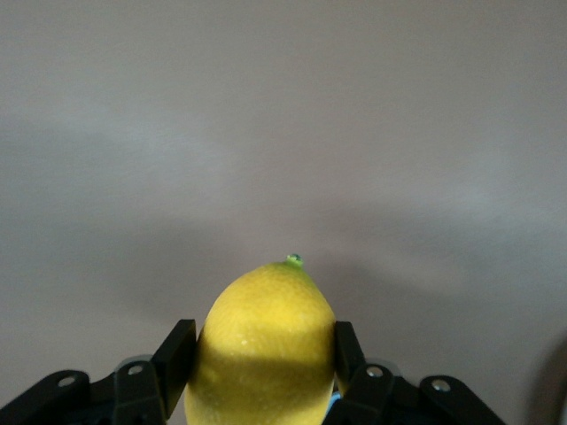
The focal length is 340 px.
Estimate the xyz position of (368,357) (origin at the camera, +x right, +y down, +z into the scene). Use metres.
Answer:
(0.070, 0.119, 0.288)

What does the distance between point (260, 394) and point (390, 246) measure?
190mm

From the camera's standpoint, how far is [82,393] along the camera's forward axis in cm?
10.3

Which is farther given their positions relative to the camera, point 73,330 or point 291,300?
point 73,330

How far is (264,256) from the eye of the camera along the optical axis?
28.1 cm

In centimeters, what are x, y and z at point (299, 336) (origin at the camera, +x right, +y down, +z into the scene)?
(0.5, 4.5, 13.0)

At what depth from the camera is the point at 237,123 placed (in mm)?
272

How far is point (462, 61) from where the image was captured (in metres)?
0.27

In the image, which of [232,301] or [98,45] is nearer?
[232,301]

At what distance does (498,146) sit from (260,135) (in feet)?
0.62

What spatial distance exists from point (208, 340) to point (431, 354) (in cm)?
22.7

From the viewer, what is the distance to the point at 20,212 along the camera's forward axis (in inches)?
11.03

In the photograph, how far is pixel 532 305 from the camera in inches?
11.11

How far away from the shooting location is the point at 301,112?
271 millimetres

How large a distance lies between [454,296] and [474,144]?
4.89 inches

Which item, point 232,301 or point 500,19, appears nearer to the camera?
point 232,301

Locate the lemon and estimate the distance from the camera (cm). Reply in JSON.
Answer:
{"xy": [262, 345], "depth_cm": 12.4}

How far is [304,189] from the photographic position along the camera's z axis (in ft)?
0.91
